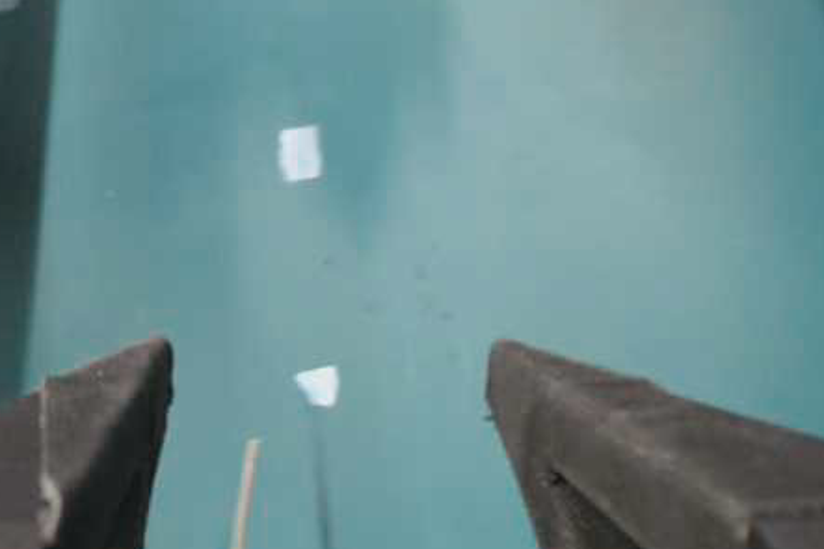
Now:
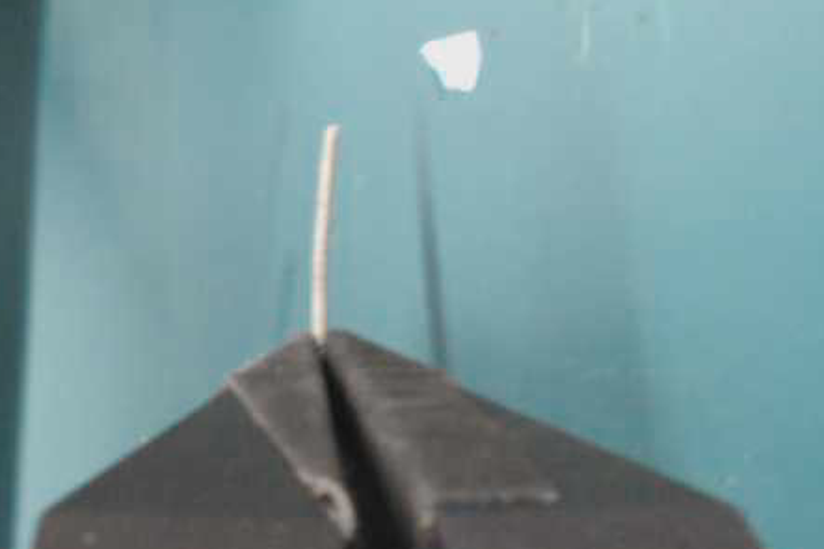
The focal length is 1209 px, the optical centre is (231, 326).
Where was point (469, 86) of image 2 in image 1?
[329, 403]
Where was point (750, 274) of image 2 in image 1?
[524, 539]
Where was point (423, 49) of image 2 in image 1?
[297, 377]
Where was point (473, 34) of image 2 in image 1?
[332, 368]
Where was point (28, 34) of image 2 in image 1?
[15, 362]
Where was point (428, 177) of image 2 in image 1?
[297, 468]
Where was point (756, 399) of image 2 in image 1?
out of view
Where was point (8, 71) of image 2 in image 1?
out of view
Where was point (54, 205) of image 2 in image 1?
hidden
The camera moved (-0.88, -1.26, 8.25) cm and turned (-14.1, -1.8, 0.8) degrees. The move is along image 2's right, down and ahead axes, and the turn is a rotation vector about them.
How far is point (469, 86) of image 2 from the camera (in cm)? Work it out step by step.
In image 1: (329, 403)
Lens distortion: small
Without the rotation = (329, 403) rotated by (14.1, 1.8, -0.8) degrees = (368, 101)
Shift in x = 368 − 469 = -101 px
Pixels from centre = 368 − 231 = 137 px
Depth = (focal length × move right − pixels from centre × move ahead) / shift = (1209 × (-0.88) − 137 × 8.25) / (-101) = (-1063.92 − 1130.25) / (-101) = -2194.17 / (-101) = 21.7 cm
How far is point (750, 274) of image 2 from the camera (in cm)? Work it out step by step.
In image 1: (524, 539)
Lens distortion: small
Without the rotation = (524, 539) rotated by (14.1, 1.8, -0.8) degrees = (562, 235)
Shift in x = 562 − 750 = -188 px
Pixels from centre = 562 − 231 = 331 px
Depth = (focal length × move right − pixels from centre × move ahead) / shift = (1209 × (-0.88) − 331 × 8.25) / (-188) = (-1063.92 − 2730.75) / (-188) = -3794.67 / (-188) = 20.2 cm
